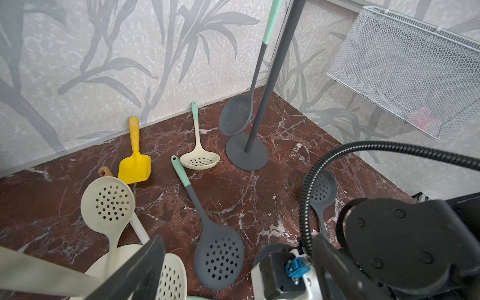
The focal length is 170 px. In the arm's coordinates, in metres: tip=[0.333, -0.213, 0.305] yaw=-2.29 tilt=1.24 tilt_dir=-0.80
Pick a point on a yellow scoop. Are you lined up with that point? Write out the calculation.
Yellow scoop: at (135, 168)
Where the gripper would land if lowered vertically: (204, 296)
Offset right in the picture: about -0.195 m
Offset up in the picture: about 0.223 m
Picture right, in the arm's axes = (cos(yaw), sin(yaw)) = (cos(-2.29), sin(-2.29)) = (-0.659, -0.752)
Picture up, in the arm's axes = (-sin(yaw), cos(yaw)) = (0.752, -0.659)
Move = offset right * picture right + offset up * picture up = -0.195 * (-0.659, -0.752) + 0.223 * (0.752, -0.659) = (0.296, 0.000) m
Target = tip + move = (0.333, -0.213) + (0.296, 0.000) = (0.629, -0.213) m
Length of the move = sqrt(0.296^2 + 0.000^2) = 0.296 m
Lined up (within 0.02 m)? 0.296 >= 0.02, so no
